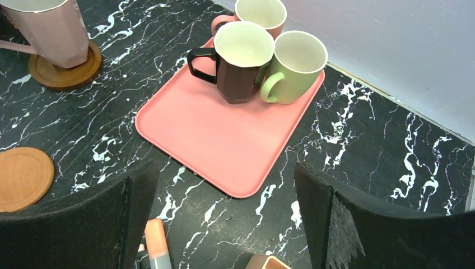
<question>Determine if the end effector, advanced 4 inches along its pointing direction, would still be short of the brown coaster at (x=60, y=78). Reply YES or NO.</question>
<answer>YES.</answer>
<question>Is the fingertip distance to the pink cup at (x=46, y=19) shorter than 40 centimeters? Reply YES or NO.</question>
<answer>YES.</answer>
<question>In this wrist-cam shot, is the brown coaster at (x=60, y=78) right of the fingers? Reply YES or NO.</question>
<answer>NO.</answer>
